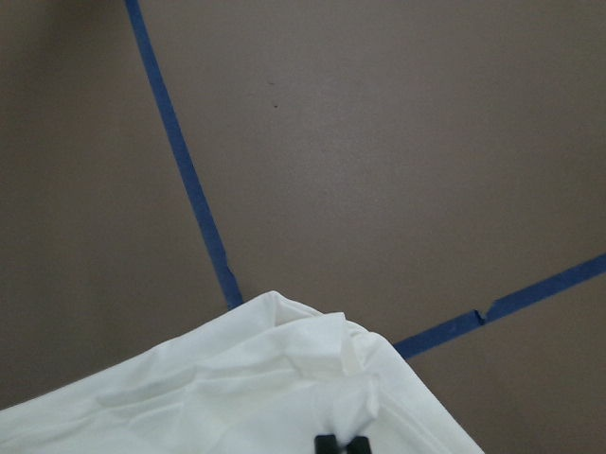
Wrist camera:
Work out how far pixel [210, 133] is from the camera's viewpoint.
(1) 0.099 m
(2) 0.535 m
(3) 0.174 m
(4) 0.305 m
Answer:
4
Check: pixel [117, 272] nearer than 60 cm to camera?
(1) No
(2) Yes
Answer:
2
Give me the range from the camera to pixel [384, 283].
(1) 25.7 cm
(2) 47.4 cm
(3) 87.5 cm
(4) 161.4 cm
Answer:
1
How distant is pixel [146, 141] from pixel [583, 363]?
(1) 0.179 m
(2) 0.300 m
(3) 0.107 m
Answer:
2
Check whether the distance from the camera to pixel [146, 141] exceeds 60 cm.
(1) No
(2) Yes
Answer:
1
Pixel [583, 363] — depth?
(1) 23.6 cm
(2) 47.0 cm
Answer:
1
